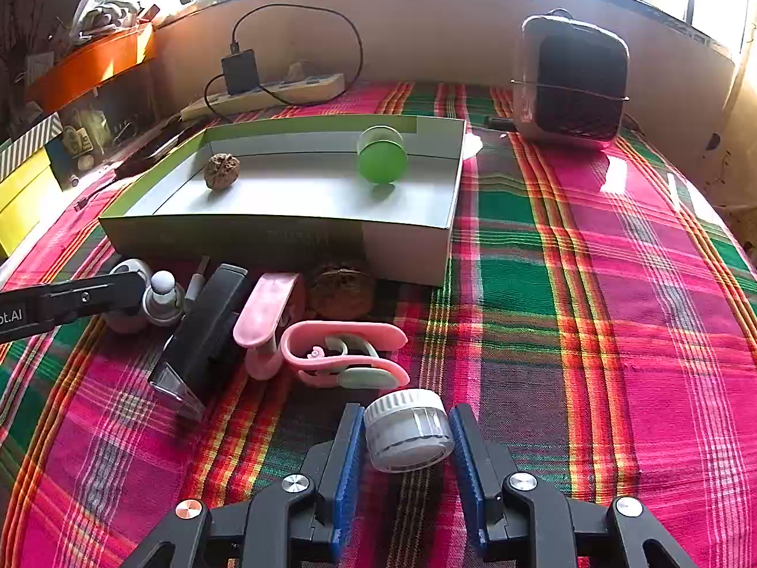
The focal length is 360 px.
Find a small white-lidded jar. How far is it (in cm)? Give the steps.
Position in the image: (407, 432)
Opposite edges: (366, 438), (447, 421)
Size in the image = sqrt((447 - 366)^2 + (438 - 421)^2) = 83 px
True size ≈ 2.5 cm
Distance = focal length * true size / size in the image = 360 * 2.5 / 83 = 10.8 cm
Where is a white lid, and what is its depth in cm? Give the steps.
Position in the image: (398, 401)
Opposite edges: (365, 412), (439, 397)
Size in the image = sqrt((439 - 365)^2 + (412 - 397)^2) = 76 px
True size ≈ 2.4 cm
Distance = focal length * true size / size in the image = 360 * 2.4 / 76 = 11.4 cm
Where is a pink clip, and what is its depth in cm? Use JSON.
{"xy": [276, 304], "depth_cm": 13.5}
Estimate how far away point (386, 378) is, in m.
0.126
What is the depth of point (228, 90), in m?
0.398
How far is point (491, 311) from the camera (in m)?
0.160
